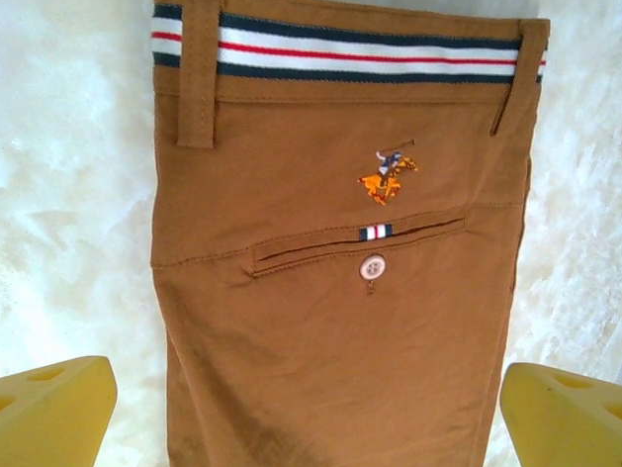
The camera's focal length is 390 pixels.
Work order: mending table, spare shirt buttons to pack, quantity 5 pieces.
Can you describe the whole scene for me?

A brown garment that looks like folded trousers lies on a pale, mottled surface. It has a striped band near the top, a small embroidered emblem and a back pocket, and yellow gripper fingers show at the left and right edges.

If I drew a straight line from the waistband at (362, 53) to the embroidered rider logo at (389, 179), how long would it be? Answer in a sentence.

It comes to 2.4 in.

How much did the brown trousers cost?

The photo doesn't show a price, so I can't tell.

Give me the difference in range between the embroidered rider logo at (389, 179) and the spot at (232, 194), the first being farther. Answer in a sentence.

My estimate is 1.1 in.

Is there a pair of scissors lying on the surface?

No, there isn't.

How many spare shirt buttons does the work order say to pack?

5 pieces

